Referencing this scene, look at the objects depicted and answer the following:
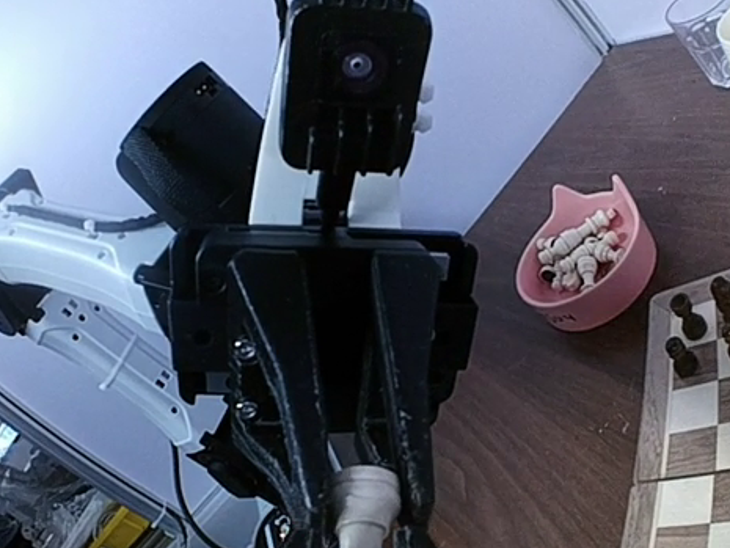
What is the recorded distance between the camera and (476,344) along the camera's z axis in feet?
1.710

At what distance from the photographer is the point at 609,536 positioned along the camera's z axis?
27.5cm

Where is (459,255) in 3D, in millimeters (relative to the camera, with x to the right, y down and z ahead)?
(32, -6, 178)

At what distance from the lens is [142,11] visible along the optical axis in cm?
57.9

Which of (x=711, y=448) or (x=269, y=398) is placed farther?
(x=711, y=448)

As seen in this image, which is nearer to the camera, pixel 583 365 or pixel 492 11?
pixel 583 365

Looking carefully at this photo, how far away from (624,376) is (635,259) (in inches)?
3.66

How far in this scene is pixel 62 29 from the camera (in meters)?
0.551

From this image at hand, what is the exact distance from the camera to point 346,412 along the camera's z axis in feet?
0.562

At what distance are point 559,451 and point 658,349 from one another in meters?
0.103

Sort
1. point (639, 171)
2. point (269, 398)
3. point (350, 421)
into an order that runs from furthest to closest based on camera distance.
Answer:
point (639, 171), point (350, 421), point (269, 398)

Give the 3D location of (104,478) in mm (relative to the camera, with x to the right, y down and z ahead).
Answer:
(-375, 296, 669)

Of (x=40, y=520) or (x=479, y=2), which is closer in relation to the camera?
(x=479, y=2)

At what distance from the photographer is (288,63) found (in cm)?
12.2

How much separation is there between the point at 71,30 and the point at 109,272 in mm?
455

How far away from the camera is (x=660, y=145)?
0.486 meters

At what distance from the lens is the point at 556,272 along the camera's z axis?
18.15 inches

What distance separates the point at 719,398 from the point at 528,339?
22.2cm

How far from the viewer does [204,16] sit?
60.5 centimetres

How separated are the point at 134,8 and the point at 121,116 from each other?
14.3 cm

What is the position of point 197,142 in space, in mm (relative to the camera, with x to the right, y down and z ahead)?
(-70, -55, 210)

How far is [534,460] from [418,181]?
1.489 ft

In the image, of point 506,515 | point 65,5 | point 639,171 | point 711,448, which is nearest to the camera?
point 711,448
